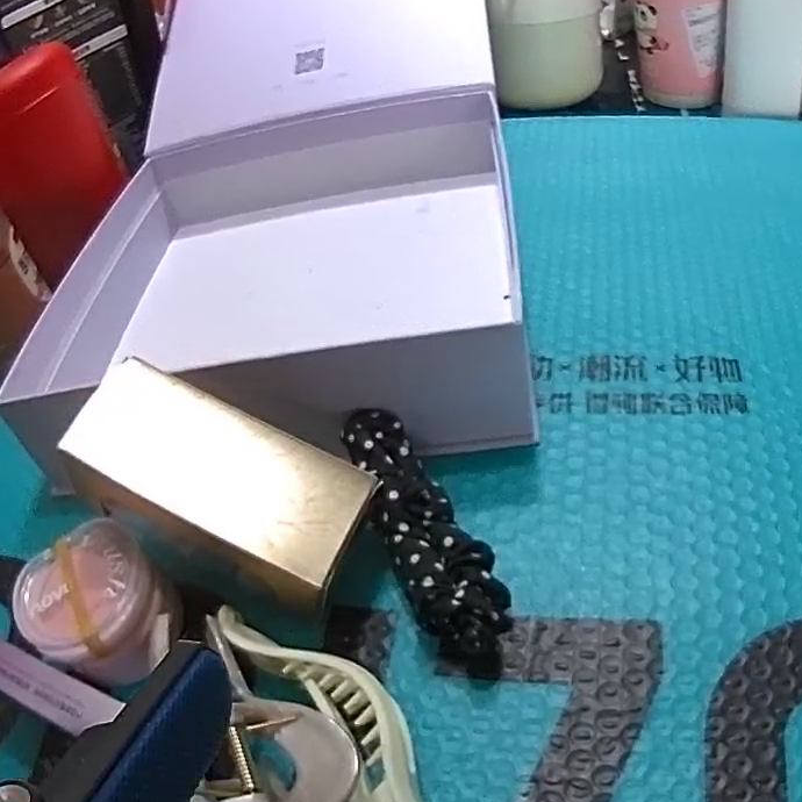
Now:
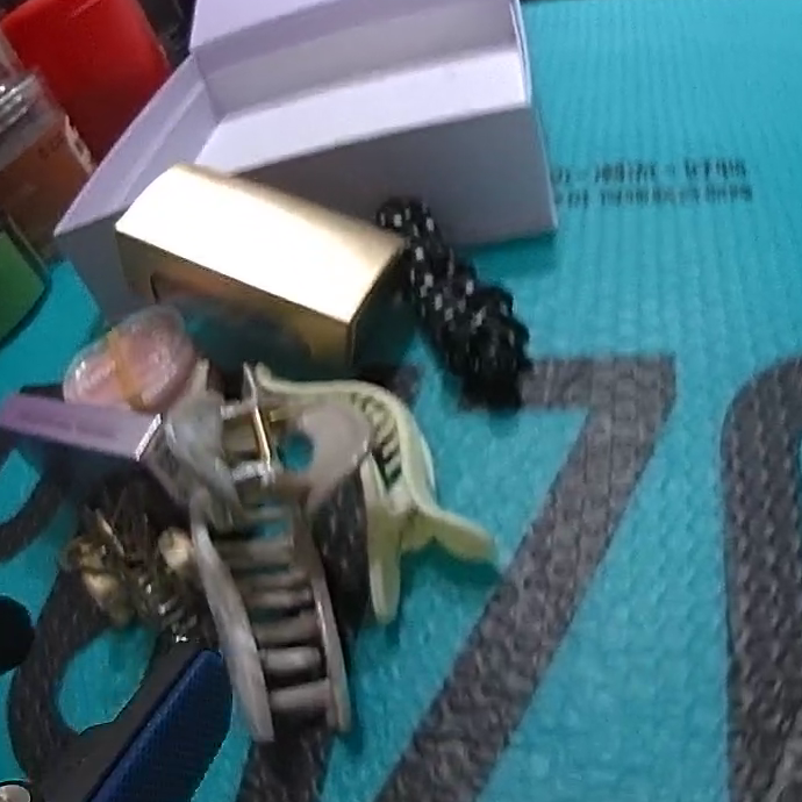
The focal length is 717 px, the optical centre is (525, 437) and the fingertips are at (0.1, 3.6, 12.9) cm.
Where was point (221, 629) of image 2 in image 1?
out of view
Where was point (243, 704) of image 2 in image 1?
out of view
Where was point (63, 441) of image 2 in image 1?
[22, 701]
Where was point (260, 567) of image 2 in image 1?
out of view
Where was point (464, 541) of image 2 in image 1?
out of view
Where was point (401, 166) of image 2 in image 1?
[373, 373]
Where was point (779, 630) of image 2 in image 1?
out of view
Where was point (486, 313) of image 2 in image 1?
[467, 588]
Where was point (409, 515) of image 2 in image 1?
out of view
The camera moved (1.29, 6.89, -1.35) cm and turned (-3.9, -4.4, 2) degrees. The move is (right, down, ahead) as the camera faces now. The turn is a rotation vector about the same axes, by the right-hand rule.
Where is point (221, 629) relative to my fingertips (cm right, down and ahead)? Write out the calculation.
Match in image 1: out of view, so can't triangulate
Depth ≈ 16.3 cm
Right of the camera ≈ -7.6 cm
Down from the camera ≈ 4.8 cm
From the fingertips = (right, down, depth) - fingertips = (-7.6, 4.8, 16.3) - (0.1, 3.6, 12.9) = (-7.7, 1.2, 3.4) cm
Would the fingertips close on that exact spot? no
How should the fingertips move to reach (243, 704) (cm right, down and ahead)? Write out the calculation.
Match in image 1: out of view, so can't triangulate
Depth ≈ 15.4 cm
Right of the camera ≈ -6.7 cm
Down from the camera ≈ 6.4 cm
From the fingertips = (right, down, depth) - fingertips = (-6.7, 6.4, 15.4) - (0.1, 3.6, 12.9) = (-6.8, 2.8, 2.5) cm
Would the fingertips close on that exact spot? no
